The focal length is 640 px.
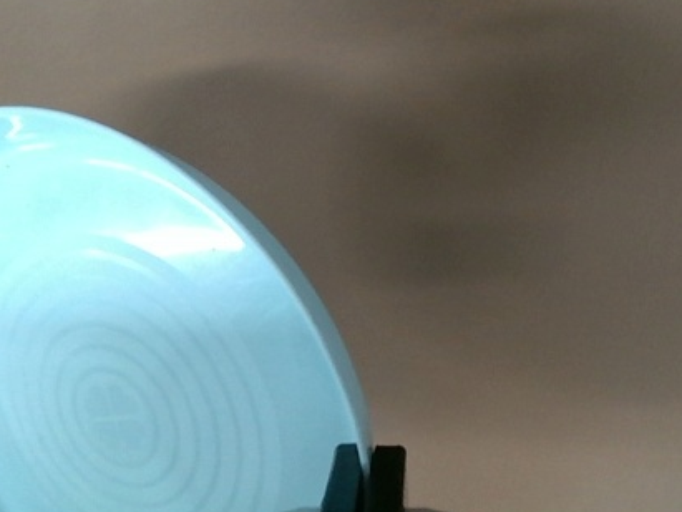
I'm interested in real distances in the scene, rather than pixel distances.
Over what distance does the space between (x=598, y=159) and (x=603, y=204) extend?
0.066 ft

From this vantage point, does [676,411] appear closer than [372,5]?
No

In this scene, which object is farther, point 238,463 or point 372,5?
point 372,5

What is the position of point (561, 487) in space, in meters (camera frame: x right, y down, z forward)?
(0.122, 0.128, 0.344)

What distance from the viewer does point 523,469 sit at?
0.347 m

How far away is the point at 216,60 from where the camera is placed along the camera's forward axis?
0.973 ft

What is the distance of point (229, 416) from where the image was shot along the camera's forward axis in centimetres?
18.5

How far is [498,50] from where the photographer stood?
0.820 feet

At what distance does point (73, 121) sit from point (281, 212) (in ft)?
0.532

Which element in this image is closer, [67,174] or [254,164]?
[67,174]

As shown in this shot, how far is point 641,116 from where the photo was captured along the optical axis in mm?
241

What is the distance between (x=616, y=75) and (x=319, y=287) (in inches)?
6.93

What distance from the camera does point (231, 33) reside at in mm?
288

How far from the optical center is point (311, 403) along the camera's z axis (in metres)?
0.172

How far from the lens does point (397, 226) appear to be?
30.3 centimetres

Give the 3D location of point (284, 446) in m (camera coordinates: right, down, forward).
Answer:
(-0.015, 0.052, 0.180)

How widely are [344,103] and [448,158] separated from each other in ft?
0.171
